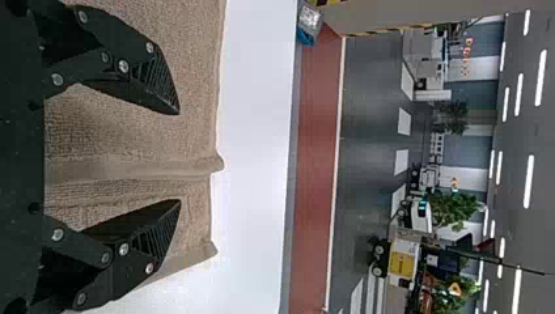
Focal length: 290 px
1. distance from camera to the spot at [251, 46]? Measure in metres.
0.345 m
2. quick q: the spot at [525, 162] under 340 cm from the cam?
no
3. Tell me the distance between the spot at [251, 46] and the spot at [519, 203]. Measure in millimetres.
9248 mm
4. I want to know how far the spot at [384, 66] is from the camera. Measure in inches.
182.0 in
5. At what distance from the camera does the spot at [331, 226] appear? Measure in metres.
3.133 m
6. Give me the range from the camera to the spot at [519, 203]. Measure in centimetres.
717.7 cm
